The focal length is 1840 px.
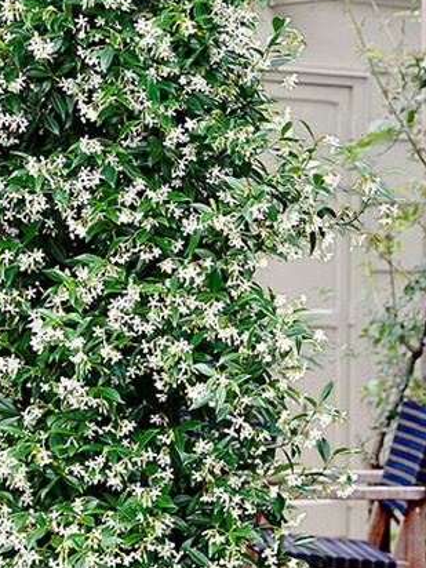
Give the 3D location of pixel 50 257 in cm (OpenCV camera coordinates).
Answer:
(-31, -5, 355)

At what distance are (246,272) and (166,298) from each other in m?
0.23

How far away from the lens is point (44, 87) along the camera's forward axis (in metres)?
3.50

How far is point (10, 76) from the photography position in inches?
138

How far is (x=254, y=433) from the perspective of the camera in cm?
351

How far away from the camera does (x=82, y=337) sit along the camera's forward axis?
133 inches

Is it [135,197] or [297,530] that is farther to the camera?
[297,530]

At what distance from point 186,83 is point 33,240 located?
1.38 ft

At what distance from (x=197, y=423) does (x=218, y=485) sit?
0.13 m

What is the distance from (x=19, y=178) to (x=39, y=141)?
0.60 ft

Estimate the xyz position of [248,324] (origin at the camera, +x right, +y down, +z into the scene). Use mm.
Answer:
(68, 77, 3502)

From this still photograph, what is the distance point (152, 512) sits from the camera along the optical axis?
3.38m

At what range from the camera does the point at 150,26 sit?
3439 mm

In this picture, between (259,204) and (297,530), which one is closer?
(259,204)

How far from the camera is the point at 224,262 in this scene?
3.53m

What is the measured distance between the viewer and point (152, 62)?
3488mm

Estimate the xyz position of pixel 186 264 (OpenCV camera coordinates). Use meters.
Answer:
(-0.05, -0.04, 3.43)

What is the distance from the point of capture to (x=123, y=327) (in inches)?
134

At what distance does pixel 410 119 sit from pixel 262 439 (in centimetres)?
280

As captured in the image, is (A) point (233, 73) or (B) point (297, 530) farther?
(B) point (297, 530)

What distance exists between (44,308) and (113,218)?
212 mm
